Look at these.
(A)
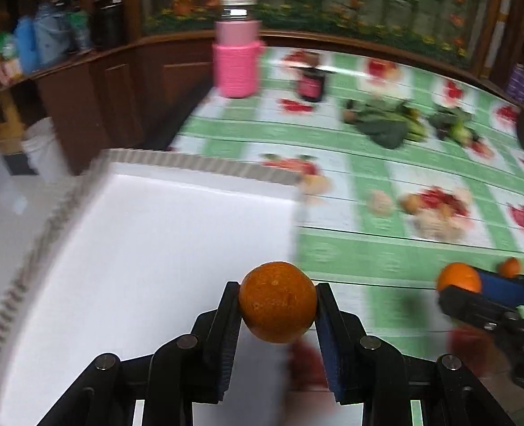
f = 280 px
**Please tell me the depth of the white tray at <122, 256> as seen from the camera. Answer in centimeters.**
Around 22.7 centimetres.

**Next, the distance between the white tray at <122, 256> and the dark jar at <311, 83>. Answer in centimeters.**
Around 41.0 centimetres.

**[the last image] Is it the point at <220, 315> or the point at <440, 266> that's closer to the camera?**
The point at <220, 315>.

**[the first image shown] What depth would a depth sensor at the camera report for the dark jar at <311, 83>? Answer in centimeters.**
Around 45.0 centimetres.

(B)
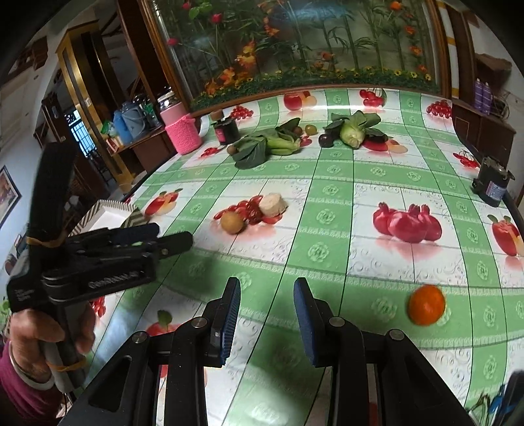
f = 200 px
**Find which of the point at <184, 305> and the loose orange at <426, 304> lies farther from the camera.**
The point at <184, 305>.

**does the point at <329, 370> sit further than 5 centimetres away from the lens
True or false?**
True.

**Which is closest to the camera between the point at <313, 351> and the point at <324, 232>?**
The point at <313, 351>.

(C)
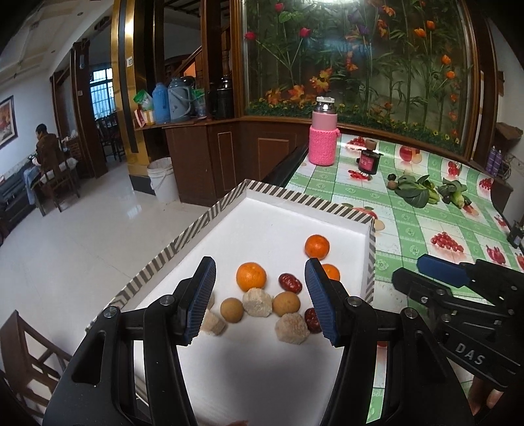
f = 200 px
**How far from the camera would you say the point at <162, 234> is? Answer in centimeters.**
Around 145.2 centimetres.

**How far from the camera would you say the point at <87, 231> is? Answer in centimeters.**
Around 147.6 centimetres.

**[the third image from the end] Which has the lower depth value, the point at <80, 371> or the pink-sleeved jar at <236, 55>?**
The point at <80, 371>.

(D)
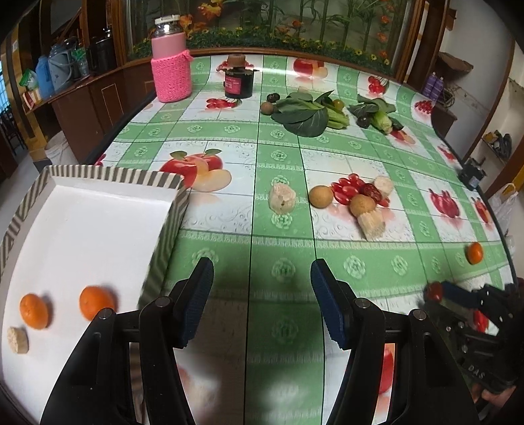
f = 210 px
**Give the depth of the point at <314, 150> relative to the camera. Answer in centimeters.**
Around 27.3 centimetres.

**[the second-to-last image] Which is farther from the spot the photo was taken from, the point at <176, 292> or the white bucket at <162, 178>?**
The white bucket at <162, 178>.

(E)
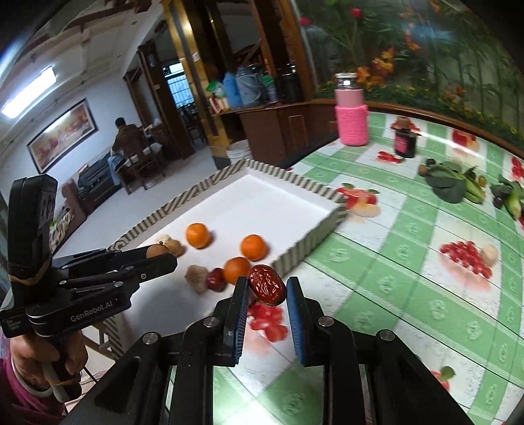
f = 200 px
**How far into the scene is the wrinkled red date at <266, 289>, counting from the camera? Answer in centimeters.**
Around 11.5 centimetres.

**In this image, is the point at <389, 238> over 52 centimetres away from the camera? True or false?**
False.

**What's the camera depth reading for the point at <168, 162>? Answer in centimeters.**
Around 351.5 centimetres.

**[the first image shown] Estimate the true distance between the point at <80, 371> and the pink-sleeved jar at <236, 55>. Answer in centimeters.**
Around 47.3 centimetres.

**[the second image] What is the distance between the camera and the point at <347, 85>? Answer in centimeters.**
Around 86.0 centimetres.

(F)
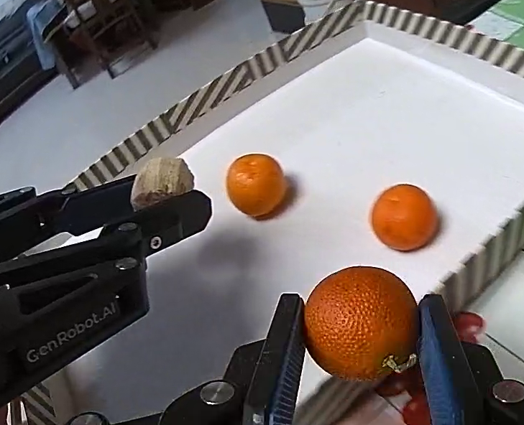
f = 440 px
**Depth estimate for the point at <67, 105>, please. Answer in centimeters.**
Around 310.6 centimetres.

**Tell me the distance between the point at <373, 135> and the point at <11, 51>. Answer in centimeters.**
Around 476.5 centimetres.

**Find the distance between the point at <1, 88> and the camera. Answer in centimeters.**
Around 371.3 centimetres.

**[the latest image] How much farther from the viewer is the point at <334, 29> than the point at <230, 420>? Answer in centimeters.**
Around 25.0 centimetres.

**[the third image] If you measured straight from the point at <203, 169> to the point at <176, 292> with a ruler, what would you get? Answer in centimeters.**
Around 153.0 centimetres.

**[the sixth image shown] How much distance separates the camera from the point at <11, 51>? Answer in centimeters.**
Around 384.7 centimetres.

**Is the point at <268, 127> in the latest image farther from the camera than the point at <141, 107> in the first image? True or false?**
False.

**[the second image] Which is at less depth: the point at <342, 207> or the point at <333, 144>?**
The point at <342, 207>.

